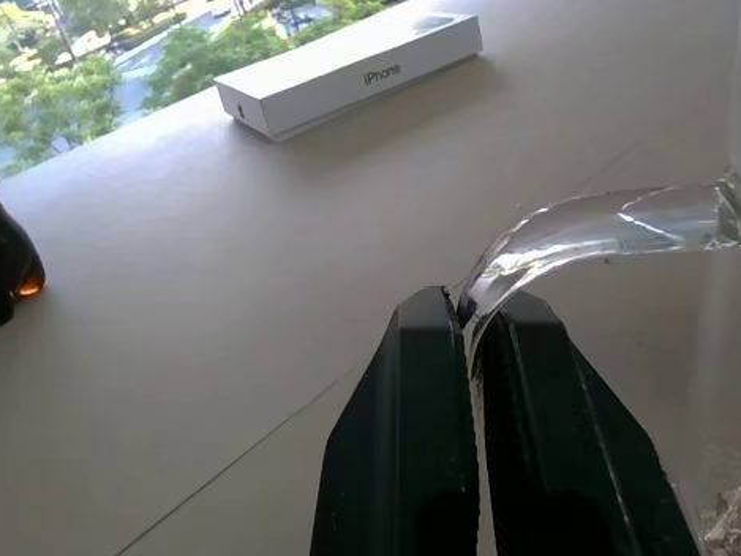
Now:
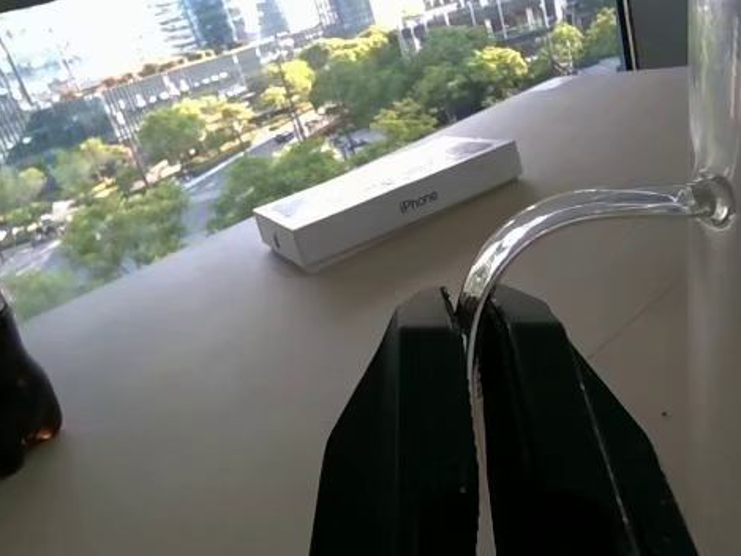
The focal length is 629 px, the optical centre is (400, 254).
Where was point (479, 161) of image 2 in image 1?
[441, 36]
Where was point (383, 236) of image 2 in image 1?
[347, 107]
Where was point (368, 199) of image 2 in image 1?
[333, 70]
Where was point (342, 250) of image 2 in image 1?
[306, 120]
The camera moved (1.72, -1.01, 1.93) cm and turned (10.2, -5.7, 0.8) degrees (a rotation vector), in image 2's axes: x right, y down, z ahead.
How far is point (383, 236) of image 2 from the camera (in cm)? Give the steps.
Match in image 1: (347, 107)
Lens distortion: small
Corrected for the turn = (347, 107) rotated by (-10.2, 5.7, -0.8) degrees = (409, 222)
Disparity in x = 409 − 383 = 26 px
Pixels from centre = 409 − 400 = 9 px
Depth = (focal length × move right − pixels from centre × move ahead) / disparity = (629 × 1.72 − 9 × 1.93) / 26 = (1081.88 − 17.37) / 26 = 1064.51 / 26 = 40.9 cm
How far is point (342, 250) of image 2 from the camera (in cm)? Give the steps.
Match in image 1: (306, 120)
Lens distortion: small
Corrected for the turn = (306, 120) rotated by (-10.2, 5.7, -0.8) degrees = (370, 236)
Disparity in x = 370 − 342 = 28 px
Pixels from centre = 370 − 400 = -30 px
Depth = (focal length × move right − pixels from centre × move ahead) / disparity = (629 × 1.72 − (-30) × 1.93) / 28 = (1081.88 − (-57.9)) / 28 = 1139.78 / 28 = 40.7 cm
